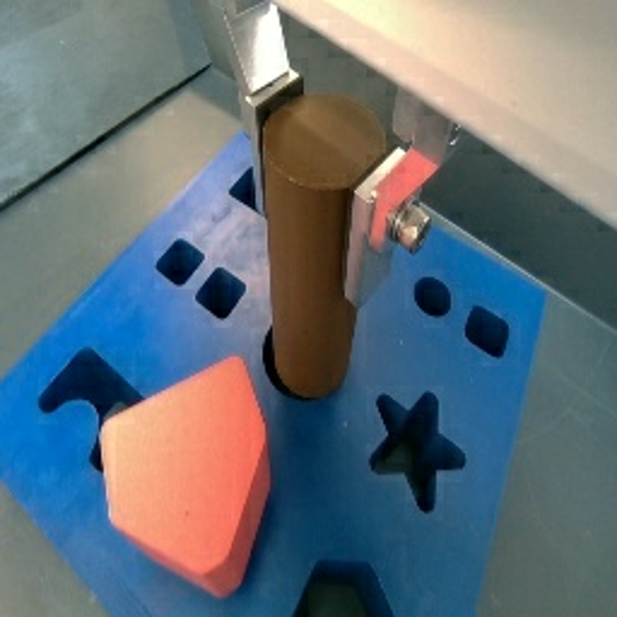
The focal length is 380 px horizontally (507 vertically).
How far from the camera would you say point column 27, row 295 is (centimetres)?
27 cm.
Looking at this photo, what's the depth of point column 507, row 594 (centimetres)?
20 cm.
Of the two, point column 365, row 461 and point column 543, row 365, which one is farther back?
Point column 543, row 365.
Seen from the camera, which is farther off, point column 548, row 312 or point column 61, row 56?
Point column 61, row 56.
